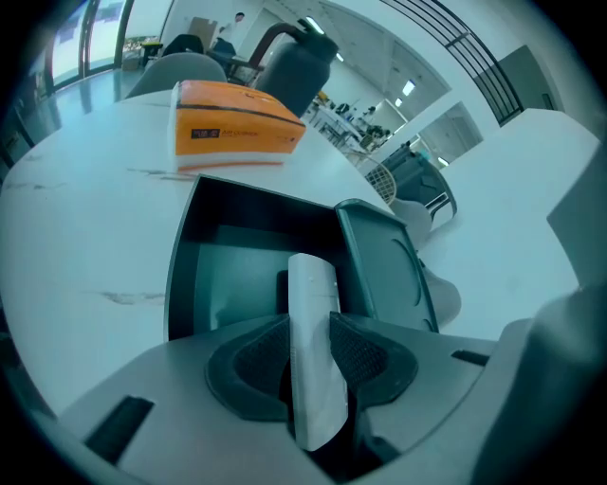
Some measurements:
please estimate depth for the spot at (348, 336)
Answer: 7.3 centimeters
What's the range from the camera to the lid located at (385, 265)?
Answer: 12.6 centimeters
Which sits in front relative to the camera, the open container located at (183, 269) or the spot at (242, 222)?
Answer: The open container located at (183, 269)
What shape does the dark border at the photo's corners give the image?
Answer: The dark corners give the image a rounded, fisheye look.
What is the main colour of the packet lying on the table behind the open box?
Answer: The packet is mainly orange.
depth of the spot at (248, 165)
Answer: 16.9 centimeters
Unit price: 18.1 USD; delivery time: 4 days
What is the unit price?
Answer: 18.1 USD
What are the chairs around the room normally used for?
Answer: Sitting on
